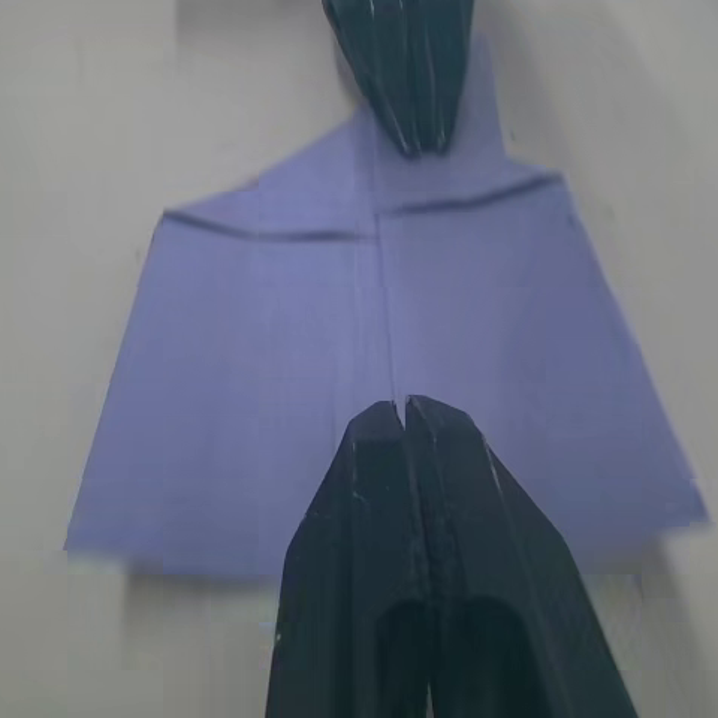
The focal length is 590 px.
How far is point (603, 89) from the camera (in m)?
0.15
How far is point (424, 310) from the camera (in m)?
0.12
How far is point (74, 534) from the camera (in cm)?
9.6
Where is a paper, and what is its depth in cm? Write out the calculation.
Pixel: (362, 277)
Endpoints: (73, 511), (601, 276)
Apparent size = √((601 - 73)² + (511 - 276)²) = 578 px
Real size ≈ 10.9 cm
Depth = focal length · real size / apparent size = 590 · 10.9 / 578 = 11.1 cm
